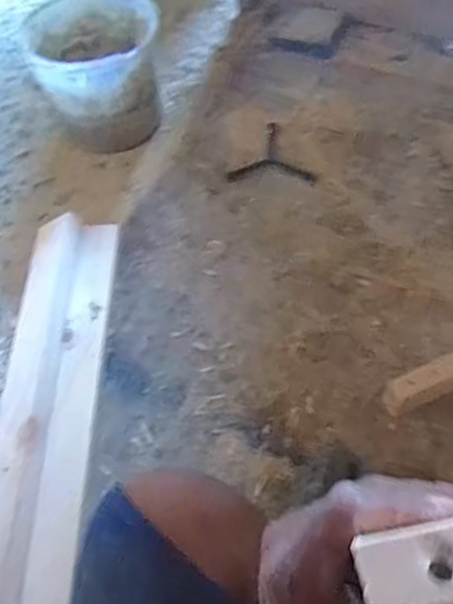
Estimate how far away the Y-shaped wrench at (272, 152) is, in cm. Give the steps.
Edges: (224, 176), (317, 177)
Actual size across the view ≈ 14.2 cm
Size in the image = √((317 - 224)² + (177 - 176)²) = 93 px
Focal length ≈ 600 px
Distance from the camera = focal length · actual size / size in the image = 600 · 14.2 / 93 = 91.6 cm
